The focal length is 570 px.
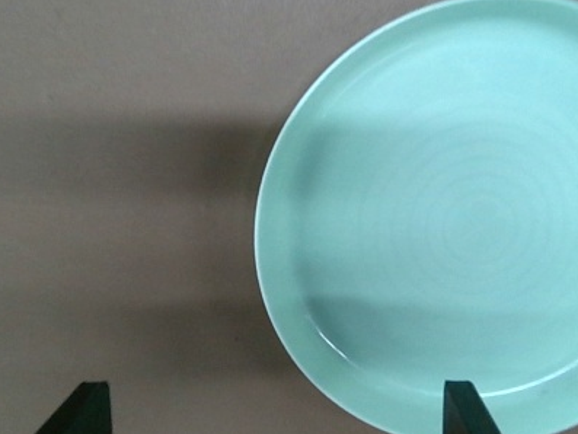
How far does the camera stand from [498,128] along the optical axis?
0.732 feet

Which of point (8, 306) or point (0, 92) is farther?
point (8, 306)

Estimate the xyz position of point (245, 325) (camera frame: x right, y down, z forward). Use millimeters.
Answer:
(-19, 47, 252)

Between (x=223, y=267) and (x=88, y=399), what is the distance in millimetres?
107

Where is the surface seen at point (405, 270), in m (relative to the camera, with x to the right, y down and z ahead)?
(0.050, 0.022, 0.241)

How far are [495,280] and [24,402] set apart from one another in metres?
0.217

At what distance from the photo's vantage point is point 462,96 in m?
0.220

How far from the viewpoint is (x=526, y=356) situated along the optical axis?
25.0cm

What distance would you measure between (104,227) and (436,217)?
0.456 feet

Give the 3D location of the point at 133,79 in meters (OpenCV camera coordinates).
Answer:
(-0.062, -0.055, 0.223)

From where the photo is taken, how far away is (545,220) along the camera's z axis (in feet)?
0.765

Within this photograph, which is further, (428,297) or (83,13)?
(428,297)

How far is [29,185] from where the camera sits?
0.236 meters

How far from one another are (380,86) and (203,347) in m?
0.137

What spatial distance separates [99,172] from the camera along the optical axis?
23.4 cm

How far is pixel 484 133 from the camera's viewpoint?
22.4 cm

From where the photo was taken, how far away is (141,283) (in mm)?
247

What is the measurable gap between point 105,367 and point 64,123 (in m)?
0.109

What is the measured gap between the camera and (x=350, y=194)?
23.2 centimetres

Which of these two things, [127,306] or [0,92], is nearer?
[0,92]

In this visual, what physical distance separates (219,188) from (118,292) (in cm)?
6.4
